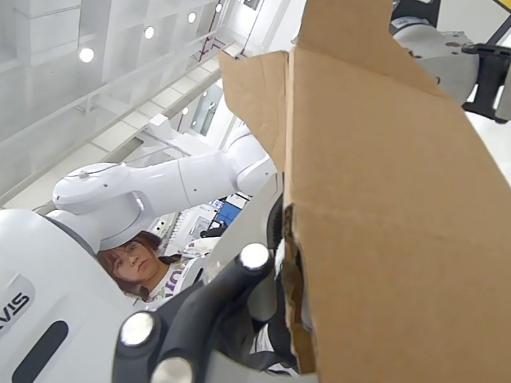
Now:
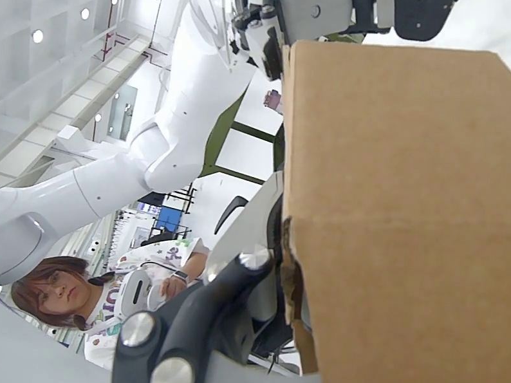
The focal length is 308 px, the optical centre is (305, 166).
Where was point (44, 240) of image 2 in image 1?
[142, 217]
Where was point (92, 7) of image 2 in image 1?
[199, 12]
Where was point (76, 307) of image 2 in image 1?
[144, 278]
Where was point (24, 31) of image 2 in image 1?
[139, 26]
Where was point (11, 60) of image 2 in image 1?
[124, 49]
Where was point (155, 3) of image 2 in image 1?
[253, 14]
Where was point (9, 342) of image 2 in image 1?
[103, 303]
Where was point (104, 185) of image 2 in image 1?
[202, 177]
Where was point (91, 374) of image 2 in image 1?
hidden
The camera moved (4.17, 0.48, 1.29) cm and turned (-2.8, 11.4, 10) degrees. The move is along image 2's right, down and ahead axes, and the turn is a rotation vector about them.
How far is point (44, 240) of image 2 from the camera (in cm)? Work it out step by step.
Match in image 1: (142, 217)
Lens distortion: too large to triangulate
Depth: about 46.3 cm
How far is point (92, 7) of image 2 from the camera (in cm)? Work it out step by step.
Match in image 1: (199, 12)
Lens distortion: too large to triangulate
Depth: about 568.7 cm
